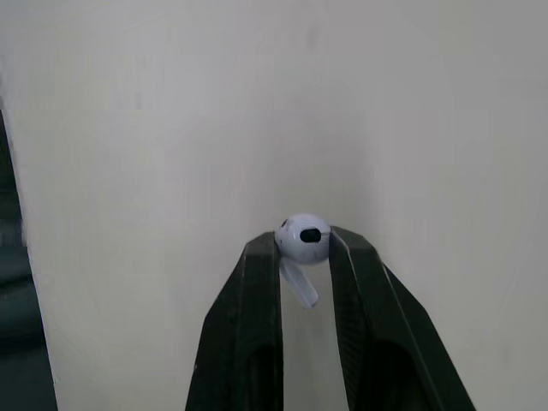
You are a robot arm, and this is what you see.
Determine whether the small white earbud at (300, 237) is located at a distance greater than 5 in from the camera. Answer in JSON. -> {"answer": false}
Guess how far point (115, 99) is from the lens. Report lengths in inches. Answer in JSON. -> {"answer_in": 5.2}
Distance of point (37, 210) from the lens? Report lengths in inches. Answer in JSON. -> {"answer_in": 5.2}
the depth at point (314, 26)? Report lengths in inches. Answer in JSON. -> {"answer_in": 5.5}
